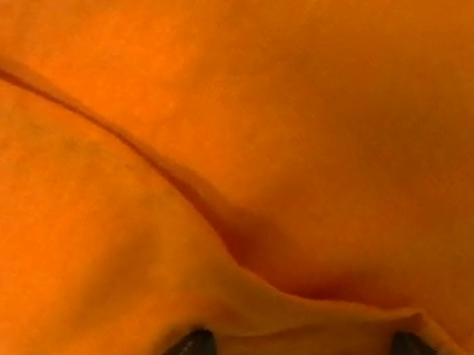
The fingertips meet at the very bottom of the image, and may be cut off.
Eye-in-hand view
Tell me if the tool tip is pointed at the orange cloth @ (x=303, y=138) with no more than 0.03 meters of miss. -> no
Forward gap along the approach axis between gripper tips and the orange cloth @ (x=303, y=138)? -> roughly 21 millimeters
